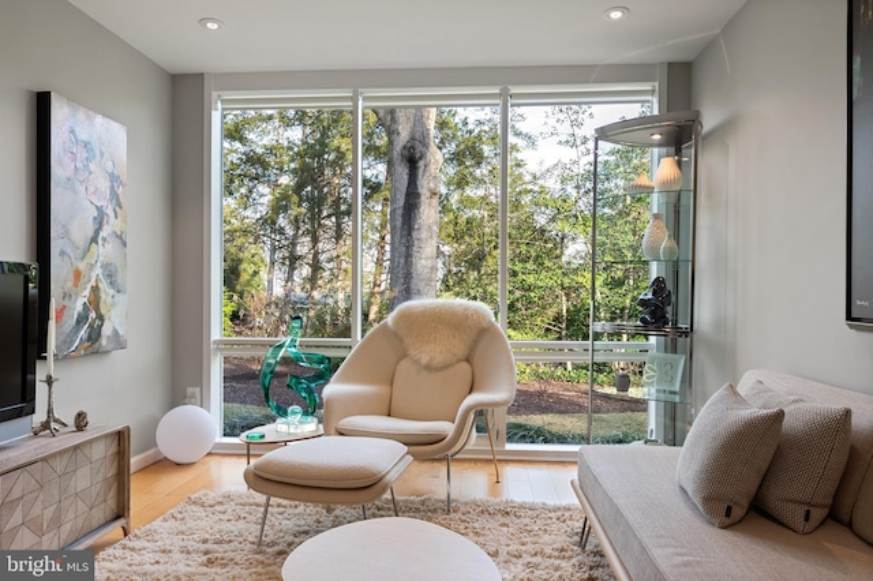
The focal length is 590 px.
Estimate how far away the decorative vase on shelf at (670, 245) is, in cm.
336.1
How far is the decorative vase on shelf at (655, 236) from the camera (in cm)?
339.6
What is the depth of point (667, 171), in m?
3.393
